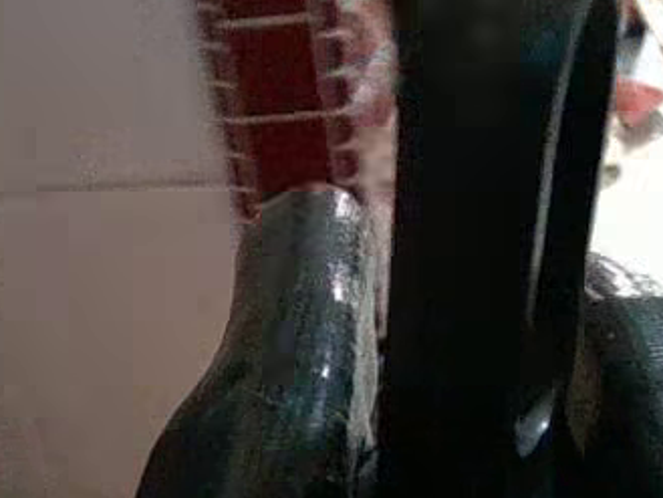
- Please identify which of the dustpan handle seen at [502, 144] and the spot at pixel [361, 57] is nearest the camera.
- The dustpan handle seen at [502, 144]
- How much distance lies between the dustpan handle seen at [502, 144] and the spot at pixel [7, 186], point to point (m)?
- ~0.469 metres
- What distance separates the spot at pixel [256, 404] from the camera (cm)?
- ~6.6 centimetres
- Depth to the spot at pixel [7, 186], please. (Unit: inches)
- ~19.1 inches
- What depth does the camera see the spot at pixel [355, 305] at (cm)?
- ~7.5 centimetres
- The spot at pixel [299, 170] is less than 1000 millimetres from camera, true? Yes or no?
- Yes
